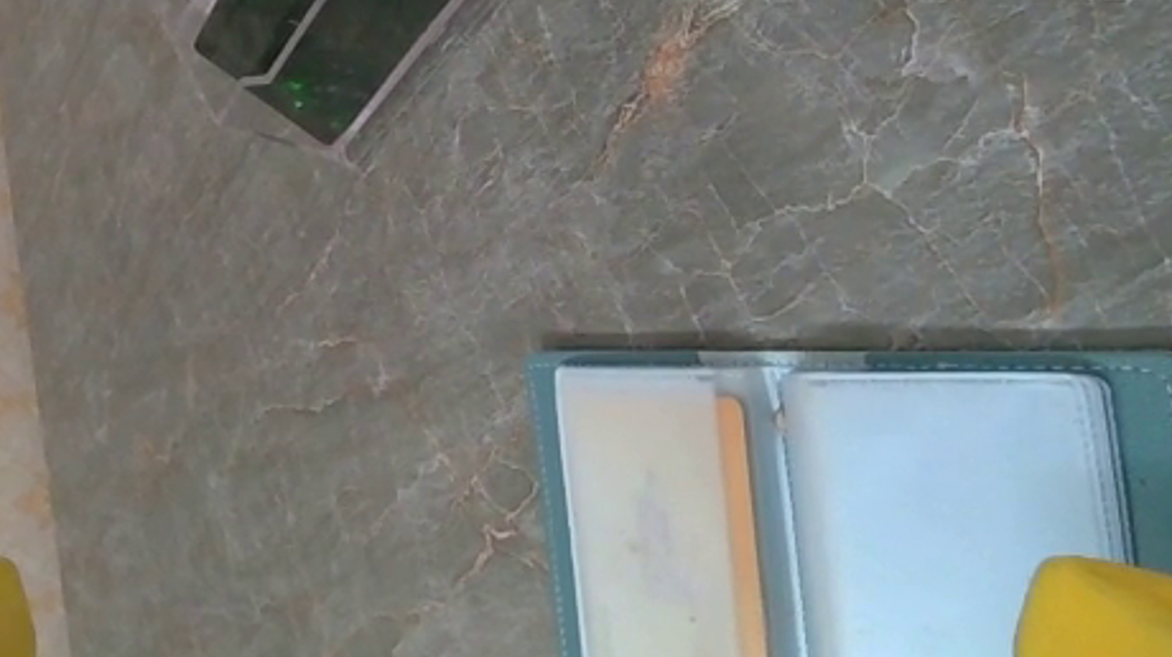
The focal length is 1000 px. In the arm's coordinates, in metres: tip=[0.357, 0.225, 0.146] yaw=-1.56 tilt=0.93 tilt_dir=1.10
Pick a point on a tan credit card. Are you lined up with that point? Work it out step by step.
Tan credit card: pixel (661, 556)
Going straight down, the gripper lands at: (1049, 400)
Gap right in the image ≈ -0.086 m
Gap up in the image ≈ -0.053 m
Image right, in the arm's axes = (cos(yaw), sin(yaw)) = (cos(-1.56), sin(-1.56)) = (0.011, -1.000)
Image up, in the arm's axes = (-sin(yaw), cos(yaw)) = (1.000, 0.011)
Move = gap right × image right + gap up × image up = -0.086 × (0.011, -1.000) + (-0.053) × (1.000, 0.011) = (-0.054, 0.085) m
Goal = tip + move = (0.357, 0.225) + (-0.054, 0.085) = (0.303, 0.310) m
Length of the move = √((-0.054)² + 0.085²) = 0.101 m
Lined up (within 0.02 m)? 0.101 ≥ 0.02, so no
